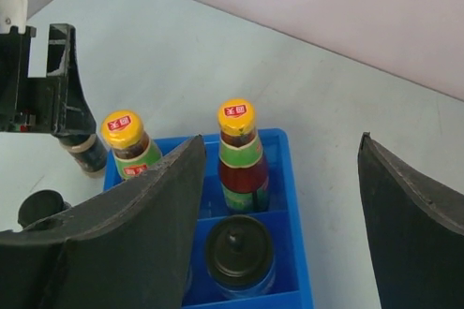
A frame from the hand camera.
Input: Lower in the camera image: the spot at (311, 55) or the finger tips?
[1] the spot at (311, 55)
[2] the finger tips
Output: 2
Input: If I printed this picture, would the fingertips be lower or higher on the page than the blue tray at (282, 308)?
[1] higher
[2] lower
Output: 1
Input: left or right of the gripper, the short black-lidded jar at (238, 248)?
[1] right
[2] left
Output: 2
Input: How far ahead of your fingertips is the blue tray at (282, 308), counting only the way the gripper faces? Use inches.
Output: 0.5 inches
